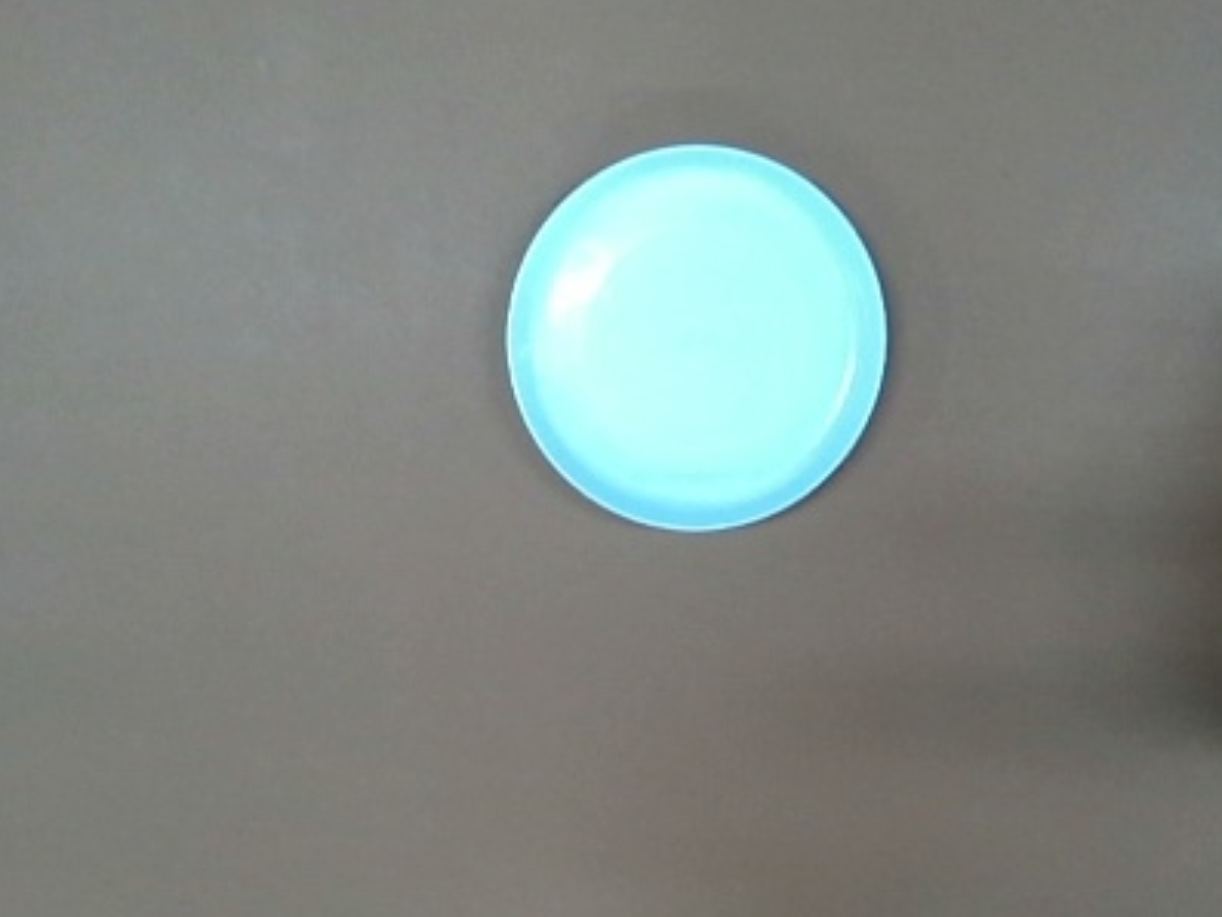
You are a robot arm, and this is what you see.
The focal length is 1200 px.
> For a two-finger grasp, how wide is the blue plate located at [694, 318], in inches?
Close to 7.3 inches.
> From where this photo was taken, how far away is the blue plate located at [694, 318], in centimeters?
Approximately 59.2 centimeters.
